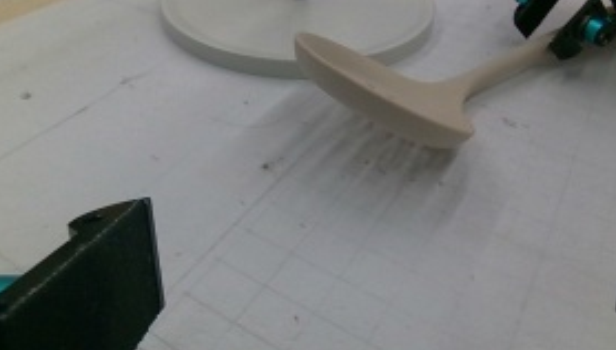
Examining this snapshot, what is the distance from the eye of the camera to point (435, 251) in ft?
0.682

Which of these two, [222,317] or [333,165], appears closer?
[222,317]

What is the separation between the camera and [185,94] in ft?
0.965

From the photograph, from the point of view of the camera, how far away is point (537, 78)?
31.7cm

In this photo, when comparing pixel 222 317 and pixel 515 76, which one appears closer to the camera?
pixel 222 317

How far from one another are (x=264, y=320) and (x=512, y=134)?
7.07 inches

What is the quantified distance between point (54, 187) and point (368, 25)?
0.225 meters

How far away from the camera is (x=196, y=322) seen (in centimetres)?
18.3

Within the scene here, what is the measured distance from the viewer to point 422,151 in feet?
0.847

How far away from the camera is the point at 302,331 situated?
0.179m

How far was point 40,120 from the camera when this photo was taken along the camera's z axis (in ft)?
0.899

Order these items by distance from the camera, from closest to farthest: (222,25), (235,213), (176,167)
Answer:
(235,213)
(176,167)
(222,25)

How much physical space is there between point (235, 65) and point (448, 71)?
14.0 centimetres

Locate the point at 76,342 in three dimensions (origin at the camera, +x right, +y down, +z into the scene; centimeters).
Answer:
(-3.3, 2.4, 7.1)

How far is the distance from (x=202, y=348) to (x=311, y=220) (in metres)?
0.074

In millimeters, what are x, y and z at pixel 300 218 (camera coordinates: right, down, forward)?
(-3, 20, 222)

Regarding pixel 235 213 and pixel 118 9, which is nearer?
pixel 235 213

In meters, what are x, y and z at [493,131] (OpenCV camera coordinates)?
(0.107, -0.025, 0.272)

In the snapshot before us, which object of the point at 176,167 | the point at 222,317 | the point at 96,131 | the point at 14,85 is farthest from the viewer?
the point at 14,85

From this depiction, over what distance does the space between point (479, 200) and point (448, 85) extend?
9.3 centimetres

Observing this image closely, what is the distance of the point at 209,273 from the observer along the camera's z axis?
0.653ft

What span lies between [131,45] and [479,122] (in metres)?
0.234

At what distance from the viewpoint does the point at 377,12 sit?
14.14 inches
